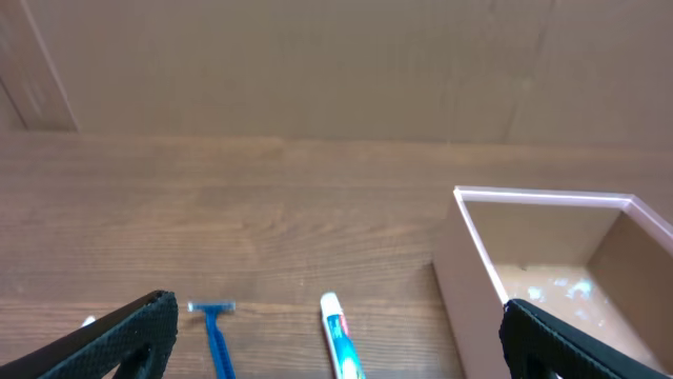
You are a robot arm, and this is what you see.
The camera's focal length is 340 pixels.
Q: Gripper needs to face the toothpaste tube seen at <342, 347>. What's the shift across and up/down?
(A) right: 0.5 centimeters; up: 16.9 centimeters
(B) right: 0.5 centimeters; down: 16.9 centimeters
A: B
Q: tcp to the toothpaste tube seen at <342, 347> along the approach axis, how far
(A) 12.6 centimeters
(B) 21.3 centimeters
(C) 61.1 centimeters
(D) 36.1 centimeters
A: A
